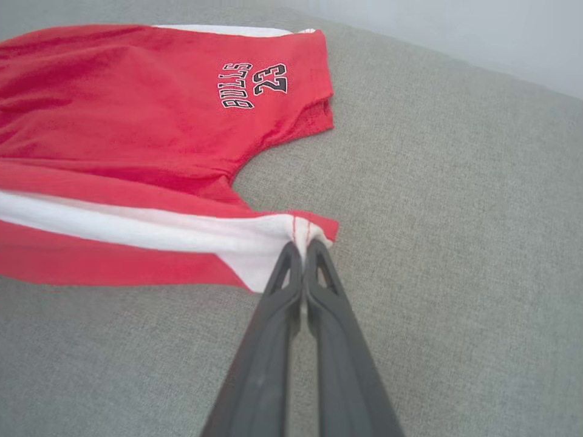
- What distance is the surface at [322, 44] from the camera at? Tell me briefly.
- Roughly 29.3 centimeters from the viewpoint.
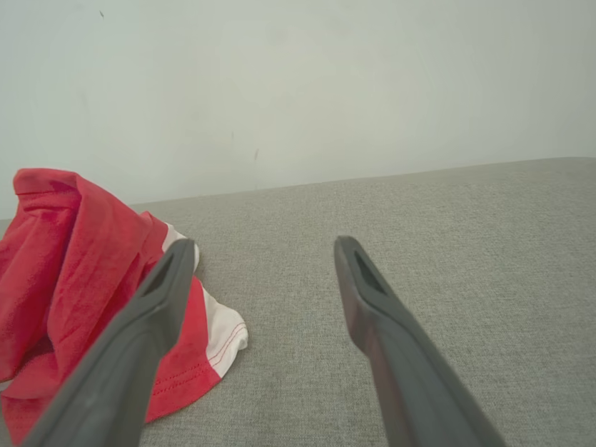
- What distance is the surface at [150, 133] from the camera at? Tell me briefly.
- Roughly 58.1 centimeters from the viewpoint.
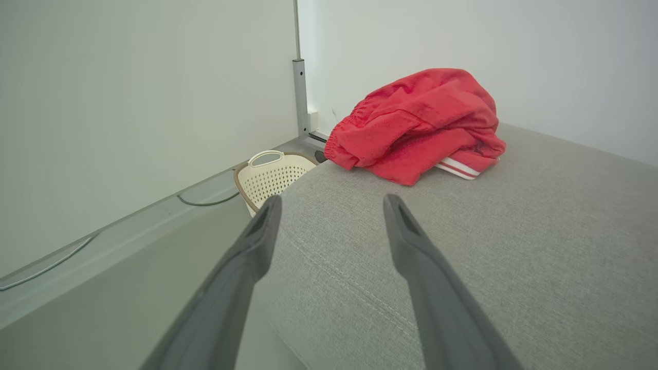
- What distance is the surface at [581, 160] from the camera at? Tell me briefly.
- Roughly 33.4 centimeters from the viewpoint.
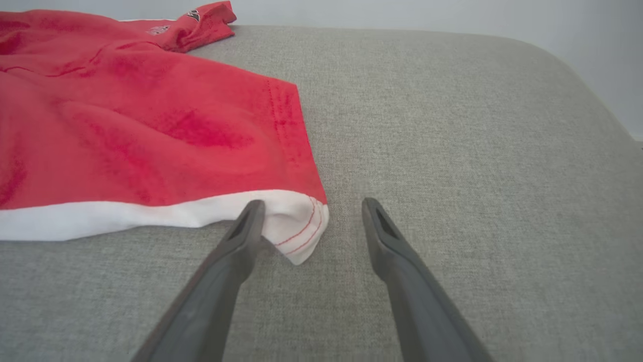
- What distance is the surface at [475, 207] from the camera at? Tell me briefly.
- Roughly 13.5 centimeters from the viewpoint.
